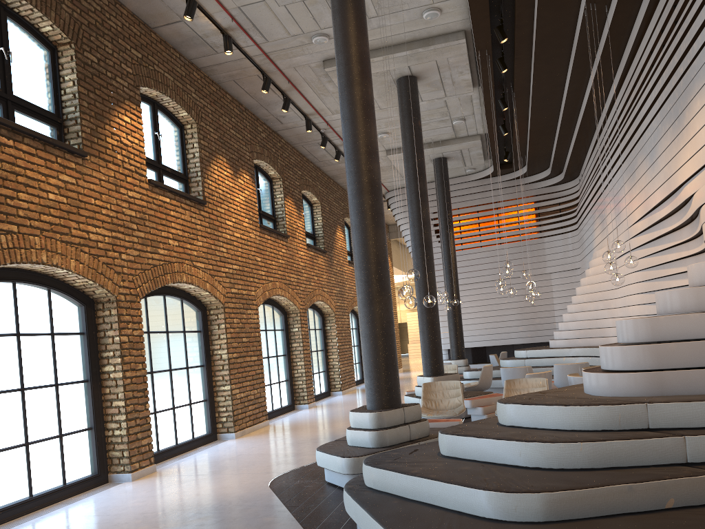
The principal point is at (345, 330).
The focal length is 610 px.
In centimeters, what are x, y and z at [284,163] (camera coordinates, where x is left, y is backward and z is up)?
(137, -1372, 376)

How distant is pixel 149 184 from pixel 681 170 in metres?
6.60

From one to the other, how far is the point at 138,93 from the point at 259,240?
410 cm

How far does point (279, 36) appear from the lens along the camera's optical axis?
9.22 metres

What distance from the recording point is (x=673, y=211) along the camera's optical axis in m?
7.64

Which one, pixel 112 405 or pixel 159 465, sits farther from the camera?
pixel 159 465

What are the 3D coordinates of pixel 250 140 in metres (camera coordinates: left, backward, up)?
(1.86, -11.84, 3.71)

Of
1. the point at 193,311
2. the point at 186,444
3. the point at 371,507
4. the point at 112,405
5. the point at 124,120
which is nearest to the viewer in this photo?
the point at 371,507

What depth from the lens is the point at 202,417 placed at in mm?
9813

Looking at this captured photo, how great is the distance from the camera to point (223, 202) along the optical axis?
10.5m

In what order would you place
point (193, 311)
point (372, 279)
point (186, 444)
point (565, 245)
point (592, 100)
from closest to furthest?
1. point (372, 279)
2. point (186, 444)
3. point (193, 311)
4. point (592, 100)
5. point (565, 245)

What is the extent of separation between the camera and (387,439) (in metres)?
6.12

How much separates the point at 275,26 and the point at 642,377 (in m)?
7.45

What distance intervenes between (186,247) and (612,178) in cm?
766

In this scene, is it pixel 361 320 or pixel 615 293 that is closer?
pixel 361 320

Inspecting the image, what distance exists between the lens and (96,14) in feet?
24.6

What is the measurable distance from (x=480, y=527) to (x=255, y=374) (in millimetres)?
8155

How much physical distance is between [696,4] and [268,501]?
6.27 metres

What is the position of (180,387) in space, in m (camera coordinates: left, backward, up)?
(2.52, -9.26, -0.87)

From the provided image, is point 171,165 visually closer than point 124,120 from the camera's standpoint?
No

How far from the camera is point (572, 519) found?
3.33 metres

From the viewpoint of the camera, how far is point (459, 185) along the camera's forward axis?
1857cm

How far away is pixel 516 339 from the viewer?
18185 millimetres
